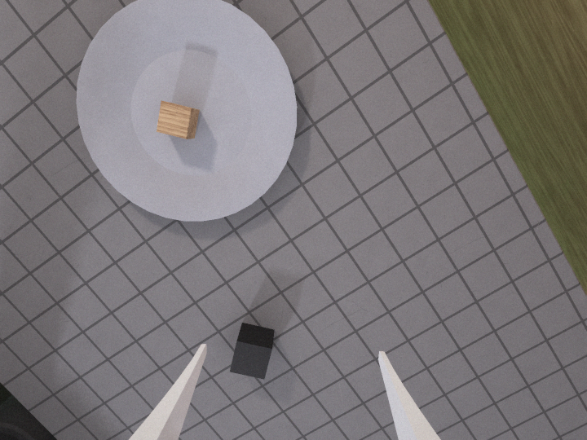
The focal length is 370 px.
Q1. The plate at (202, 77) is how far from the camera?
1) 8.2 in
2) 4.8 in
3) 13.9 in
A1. 3

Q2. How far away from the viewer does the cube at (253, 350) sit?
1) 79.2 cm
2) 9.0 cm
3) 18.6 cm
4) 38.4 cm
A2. 4

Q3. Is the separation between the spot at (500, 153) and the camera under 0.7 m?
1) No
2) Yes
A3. 2

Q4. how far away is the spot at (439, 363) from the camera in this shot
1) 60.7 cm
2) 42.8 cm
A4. 2

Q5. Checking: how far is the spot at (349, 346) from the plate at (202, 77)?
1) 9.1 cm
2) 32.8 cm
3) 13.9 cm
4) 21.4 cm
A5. 2

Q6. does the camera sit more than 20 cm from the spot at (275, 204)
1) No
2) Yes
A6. 2

